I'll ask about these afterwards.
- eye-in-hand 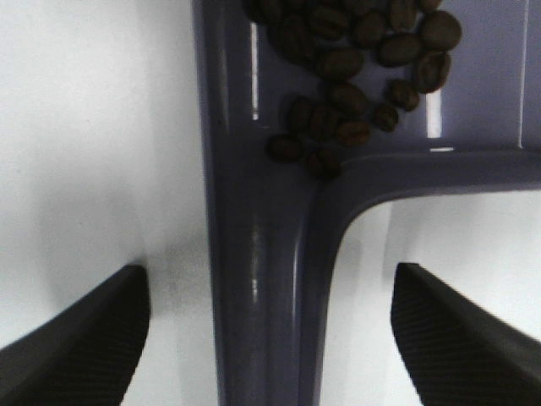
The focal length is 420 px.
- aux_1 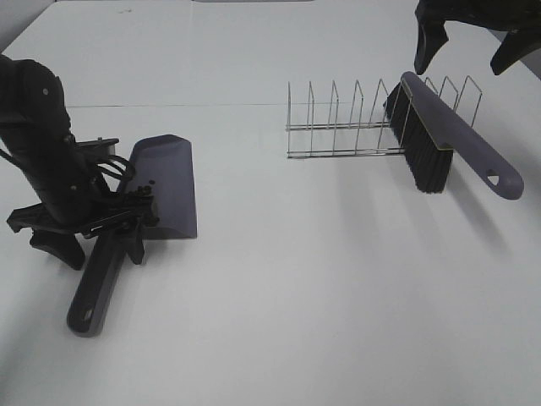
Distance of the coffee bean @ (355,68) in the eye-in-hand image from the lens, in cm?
11.8
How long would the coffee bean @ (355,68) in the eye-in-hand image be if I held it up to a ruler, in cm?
1.4
